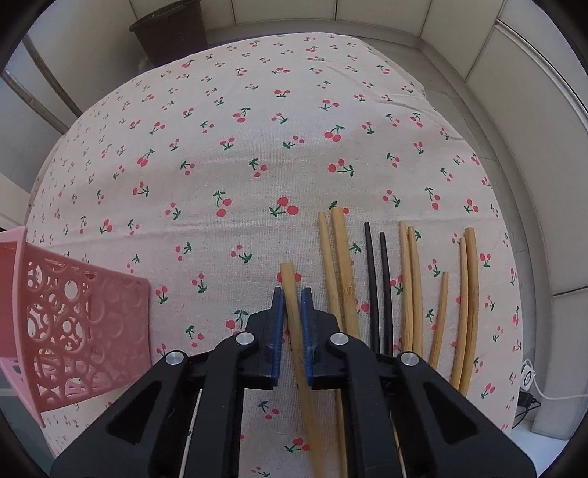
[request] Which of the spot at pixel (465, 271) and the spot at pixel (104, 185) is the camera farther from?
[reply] the spot at pixel (104, 185)
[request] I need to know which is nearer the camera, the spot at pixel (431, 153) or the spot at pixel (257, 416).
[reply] the spot at pixel (257, 416)
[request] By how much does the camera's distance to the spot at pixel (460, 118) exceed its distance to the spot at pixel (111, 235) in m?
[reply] 0.384 metres
